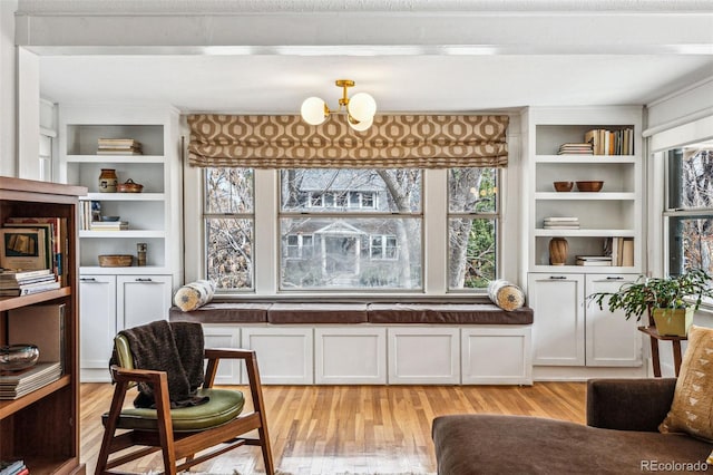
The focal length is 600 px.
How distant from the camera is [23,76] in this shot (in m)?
2.74

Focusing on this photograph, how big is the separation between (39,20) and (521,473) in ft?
9.10

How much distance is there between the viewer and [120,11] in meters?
2.70

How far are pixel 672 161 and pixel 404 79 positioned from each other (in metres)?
2.37

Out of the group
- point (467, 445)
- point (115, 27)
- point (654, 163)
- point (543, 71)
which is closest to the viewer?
point (467, 445)

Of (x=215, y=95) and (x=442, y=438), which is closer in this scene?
(x=442, y=438)

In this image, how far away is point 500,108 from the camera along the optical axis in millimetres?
5324

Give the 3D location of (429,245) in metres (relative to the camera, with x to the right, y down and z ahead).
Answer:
(0.68, 0.08, 5.55)

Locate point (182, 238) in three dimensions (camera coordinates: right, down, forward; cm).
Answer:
(-160, 1, 547)

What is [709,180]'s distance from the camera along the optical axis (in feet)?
14.3

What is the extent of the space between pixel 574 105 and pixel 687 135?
1017 millimetres

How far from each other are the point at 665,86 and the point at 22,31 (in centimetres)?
423

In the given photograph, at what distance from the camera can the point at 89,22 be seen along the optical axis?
2.71 m

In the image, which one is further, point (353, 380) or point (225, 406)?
point (353, 380)

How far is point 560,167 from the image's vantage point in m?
5.54

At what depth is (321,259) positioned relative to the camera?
5.68 m

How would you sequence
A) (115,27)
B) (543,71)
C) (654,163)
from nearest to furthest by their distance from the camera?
1. (115,27)
2. (543,71)
3. (654,163)

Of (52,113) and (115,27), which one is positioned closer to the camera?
(115,27)

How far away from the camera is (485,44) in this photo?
2.66 metres

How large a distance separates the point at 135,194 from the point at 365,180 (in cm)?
208

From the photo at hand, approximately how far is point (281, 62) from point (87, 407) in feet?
9.54

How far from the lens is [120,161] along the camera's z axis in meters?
5.18

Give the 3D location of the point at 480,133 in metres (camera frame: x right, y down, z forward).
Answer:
(1.14, -0.95, 5.44)
